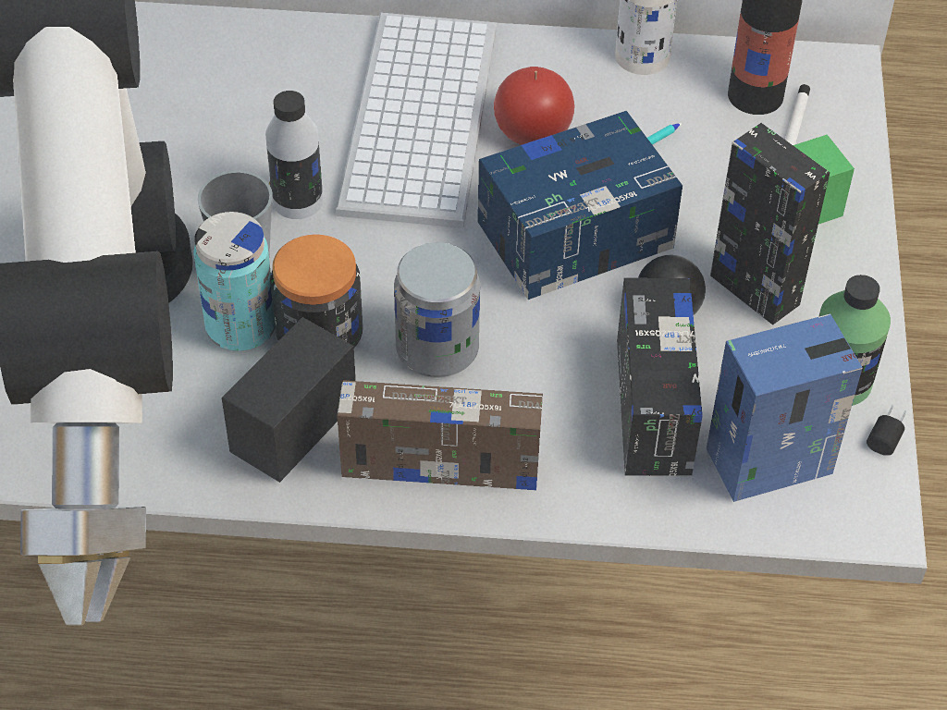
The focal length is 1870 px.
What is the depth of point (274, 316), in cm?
176.4
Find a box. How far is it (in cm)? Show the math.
Location: (439, 434)
Opposite edges: (338, 428), (538, 441)
Apparent span = sqrt((538 - 338)^2 + (441 - 428)^2) = 200 px
Actual span ≈ 17.5 cm
Depth = focal length * actual span / apparent span = 1870 * 17.5 / 200 = 163.6 cm
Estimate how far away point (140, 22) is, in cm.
207.5
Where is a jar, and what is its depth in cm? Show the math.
Location: (317, 287)
Opposite edges: (271, 291), (360, 291)
Apparent span = 360 - 271 = 89 px
Actual span ≈ 8.2 cm
Depth = focal length * actual span / apparent span = 1870 * 8.2 / 89 = 172.3 cm
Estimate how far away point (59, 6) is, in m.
1.464
